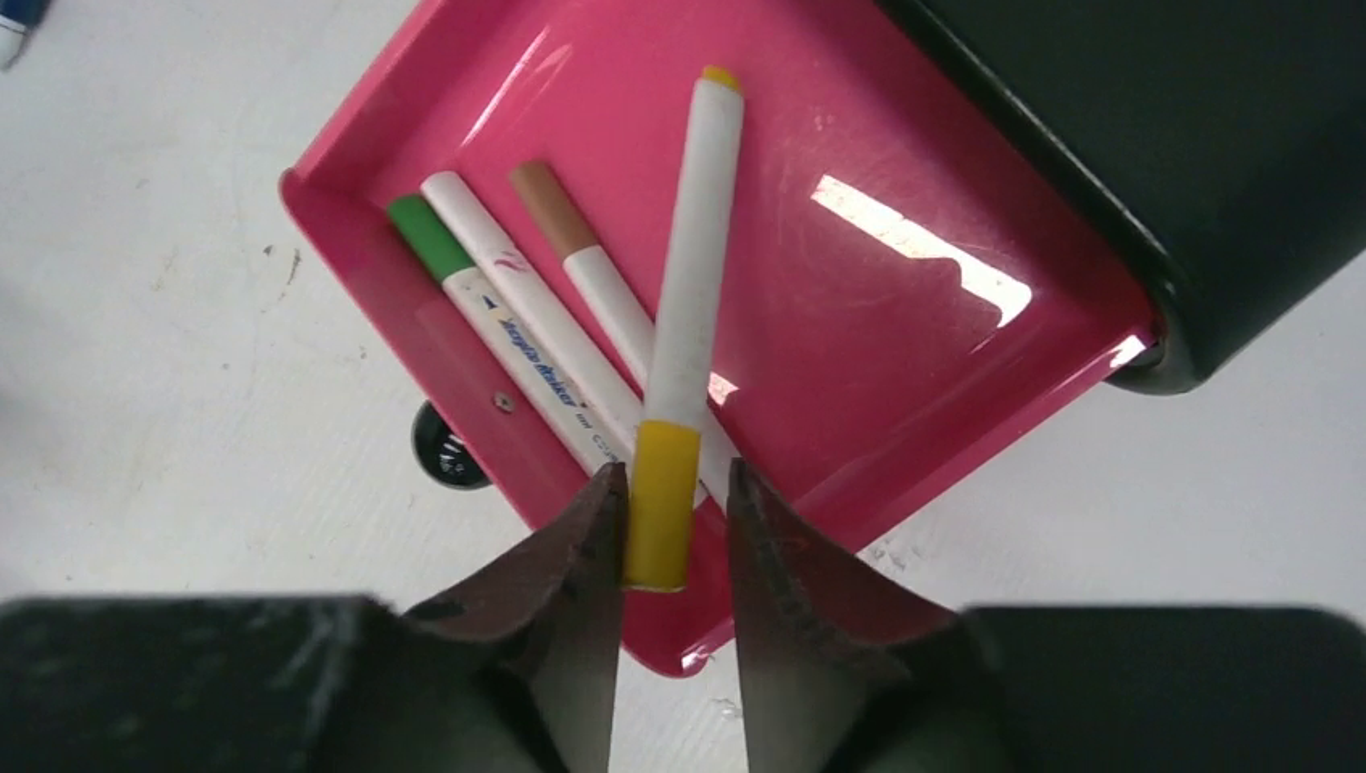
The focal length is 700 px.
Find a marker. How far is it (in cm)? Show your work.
Location: (695, 264)
Endpoints: (658, 325), (714, 332)
Span in the image = sqrt((714 - 658)**2 + (332 - 325)**2) = 56 px
Physical span ~ 1.2 cm
Distance from the camera = focal length * physical span / span in the image = 700 * 1.2 / 56 = 15.0 cm
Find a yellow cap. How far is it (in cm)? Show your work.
Location: (666, 442)
Endpoints: (653, 590), (669, 424)
Span in the image = sqrt((669 - 653)**2 + (590 - 424)**2) = 167 px
Physical span ~ 3.2 cm
Distance from the camera = focal length * physical span / span in the image = 700 * 3.2 / 167 = 13.4 cm
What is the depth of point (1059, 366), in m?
0.150
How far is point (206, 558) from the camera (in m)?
0.335
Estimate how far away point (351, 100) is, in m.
0.184
